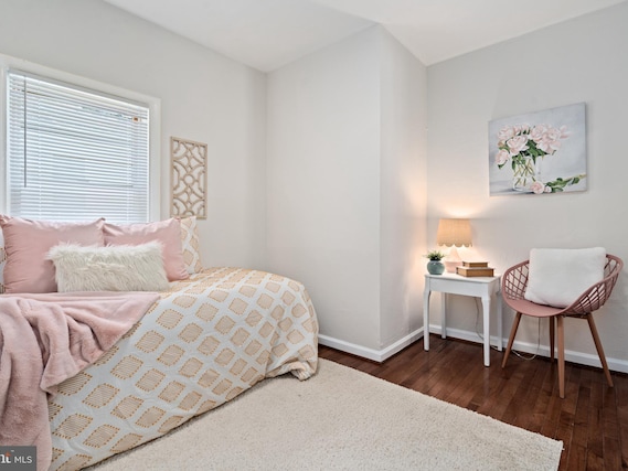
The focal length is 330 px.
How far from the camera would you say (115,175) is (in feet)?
7.74

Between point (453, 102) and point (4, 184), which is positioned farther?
point (453, 102)

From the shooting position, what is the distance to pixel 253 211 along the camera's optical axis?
10.6 ft

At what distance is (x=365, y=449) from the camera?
1.50m

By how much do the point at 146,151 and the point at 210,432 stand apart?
1990 mm

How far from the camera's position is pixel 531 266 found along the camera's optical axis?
2419 millimetres

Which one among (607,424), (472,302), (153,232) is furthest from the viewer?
(472,302)

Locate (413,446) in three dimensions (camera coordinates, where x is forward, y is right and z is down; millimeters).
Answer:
(1516, 459, 976)

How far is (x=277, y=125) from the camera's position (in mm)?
3207

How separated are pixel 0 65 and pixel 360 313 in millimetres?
2784

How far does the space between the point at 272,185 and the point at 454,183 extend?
1724 millimetres

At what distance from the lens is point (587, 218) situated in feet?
7.80

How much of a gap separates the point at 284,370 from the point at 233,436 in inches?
23.2

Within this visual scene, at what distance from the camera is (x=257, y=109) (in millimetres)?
3253

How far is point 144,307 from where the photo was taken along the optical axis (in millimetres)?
1564

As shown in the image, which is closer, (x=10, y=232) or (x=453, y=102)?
(x=10, y=232)

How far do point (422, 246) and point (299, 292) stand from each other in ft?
4.65

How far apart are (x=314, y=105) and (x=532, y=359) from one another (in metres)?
2.71

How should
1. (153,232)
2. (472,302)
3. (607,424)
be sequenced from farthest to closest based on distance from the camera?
(472,302) > (153,232) > (607,424)

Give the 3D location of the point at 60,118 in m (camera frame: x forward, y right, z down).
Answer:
(2.12, -1.64, -0.76)

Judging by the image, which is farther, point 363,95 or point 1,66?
point 363,95

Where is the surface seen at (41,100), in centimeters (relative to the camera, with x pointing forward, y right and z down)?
(204, -170, -84)

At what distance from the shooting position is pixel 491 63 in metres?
2.79
